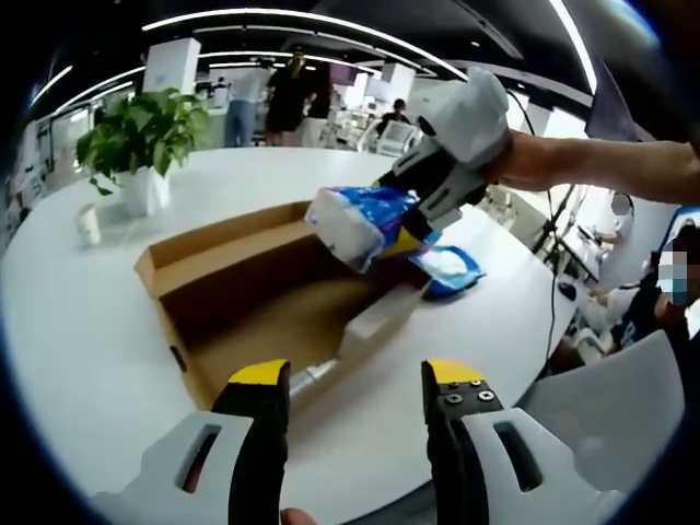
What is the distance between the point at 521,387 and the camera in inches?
10.37

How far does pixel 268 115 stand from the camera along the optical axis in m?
2.200

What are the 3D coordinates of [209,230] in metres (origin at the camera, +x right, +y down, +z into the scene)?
(-0.244, -0.051, 0.322)

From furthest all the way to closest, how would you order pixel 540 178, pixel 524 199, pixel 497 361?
pixel 524 199 → pixel 497 361 → pixel 540 178

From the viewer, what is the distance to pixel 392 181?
0.245 meters

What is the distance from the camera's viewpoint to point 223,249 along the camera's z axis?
1.041 ft

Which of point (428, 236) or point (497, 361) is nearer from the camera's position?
point (428, 236)

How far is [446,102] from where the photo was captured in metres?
0.135

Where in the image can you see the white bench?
(76, 317)

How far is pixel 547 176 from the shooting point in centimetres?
15.3

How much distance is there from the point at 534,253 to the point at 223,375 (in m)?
1.219

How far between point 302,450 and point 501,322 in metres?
0.397

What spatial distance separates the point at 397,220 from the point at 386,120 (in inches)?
124.98

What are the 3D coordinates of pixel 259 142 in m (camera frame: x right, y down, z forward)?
(-1.342, -1.622, 2.663)

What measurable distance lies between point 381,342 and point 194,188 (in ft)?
2.035

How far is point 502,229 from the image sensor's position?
78.2cm

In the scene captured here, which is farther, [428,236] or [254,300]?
[254,300]

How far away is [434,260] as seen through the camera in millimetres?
413
